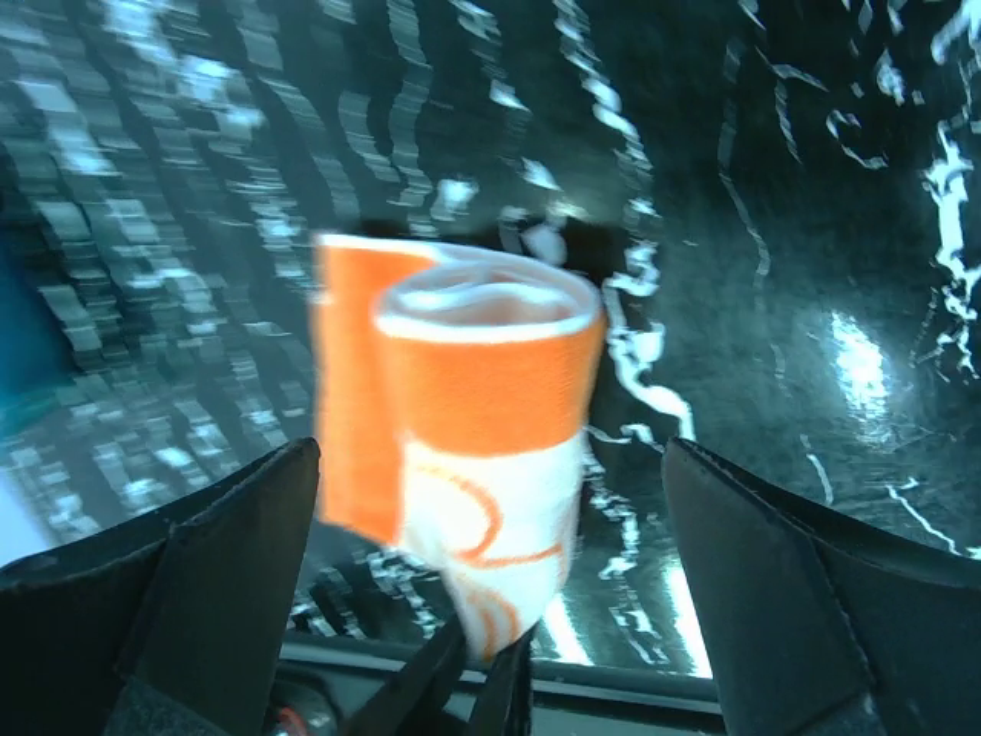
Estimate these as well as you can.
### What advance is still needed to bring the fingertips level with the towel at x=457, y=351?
6.0 cm

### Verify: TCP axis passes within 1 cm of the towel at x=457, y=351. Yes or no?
no

